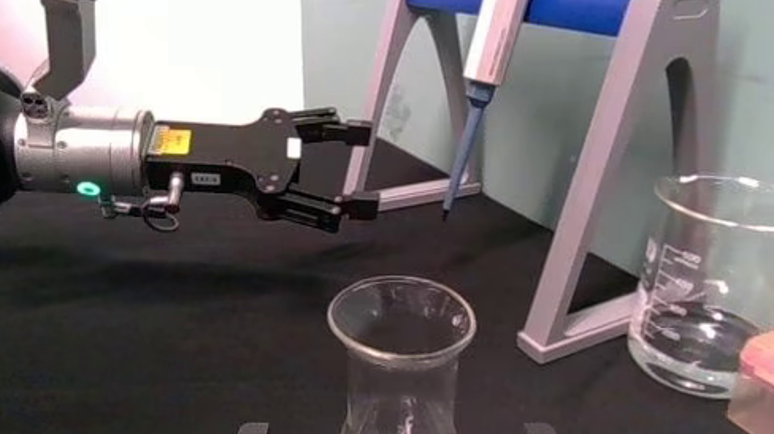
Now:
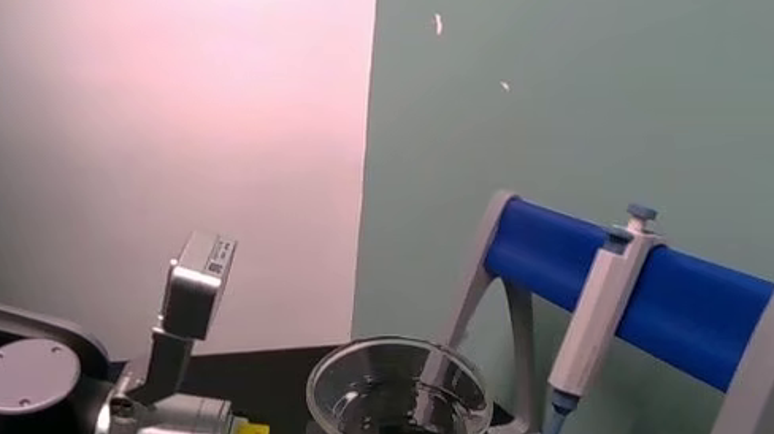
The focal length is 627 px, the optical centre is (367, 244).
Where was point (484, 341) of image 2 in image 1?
[425, 112]
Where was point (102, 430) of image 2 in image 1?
[21, 136]
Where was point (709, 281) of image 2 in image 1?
out of view
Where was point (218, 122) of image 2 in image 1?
out of view
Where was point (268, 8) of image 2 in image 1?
out of view
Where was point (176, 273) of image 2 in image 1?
out of view
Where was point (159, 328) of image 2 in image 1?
out of view
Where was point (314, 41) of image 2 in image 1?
out of view
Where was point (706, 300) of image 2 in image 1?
out of view
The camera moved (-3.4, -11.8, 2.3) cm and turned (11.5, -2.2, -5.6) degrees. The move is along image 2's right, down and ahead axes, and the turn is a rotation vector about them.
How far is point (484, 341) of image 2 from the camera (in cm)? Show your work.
Same point in image 1: (425, 112)
Lens distortion: small
Corrected for the turn = (425, 112) rotated by (-11.5, 2.2, 5.6) degrees = (454, 247)
Parallax in y = 247 - 341 = -94 px
Pixels from centre = 247 - 244 = 3 px
Depth = (focal length * move down - pixels from centre * move ahead) / parallax = (627 * (-11.8) - 3 * 2.3) / (-94) = (-7398.6 - 6.9) / (-94) = -7405.5 / (-94) = 78.8 cm
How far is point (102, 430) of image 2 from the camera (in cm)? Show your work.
Same point in image 1: (21, 136)
Lens distortion: small
Corrected for the turn = (21, 136) rotated by (-11.5, 2.2, 5.6) degrees = (64, 233)
Parallax in y = 233 - 430 = -197 px
Pixels from centre = 233 - 244 = -11 px
Depth = (focal length * move down - pixels from centre * move ahead) / parallax = (627 * (-11.8) - (-11) * 2.3) / (-197) = (-7398.6 - (-25.3)) / (-197) = -7373.3 / (-197) = 37.4 cm
